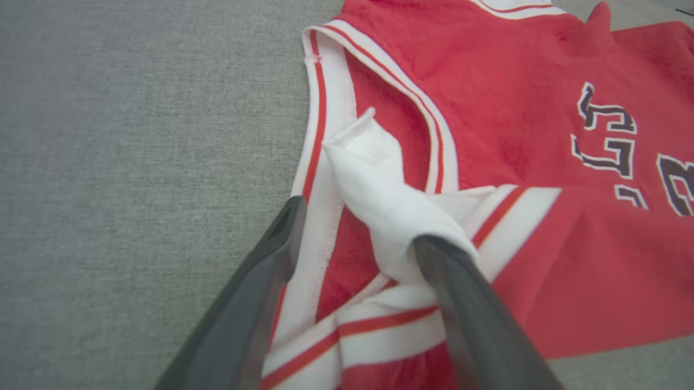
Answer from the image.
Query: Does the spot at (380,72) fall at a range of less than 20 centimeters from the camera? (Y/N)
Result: Y.
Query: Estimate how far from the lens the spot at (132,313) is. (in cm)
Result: 8.8
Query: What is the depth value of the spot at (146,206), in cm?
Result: 10.1
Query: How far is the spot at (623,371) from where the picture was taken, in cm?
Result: 11.1
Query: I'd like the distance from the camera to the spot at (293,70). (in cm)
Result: 13.7
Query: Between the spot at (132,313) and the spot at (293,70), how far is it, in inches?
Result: 4.9
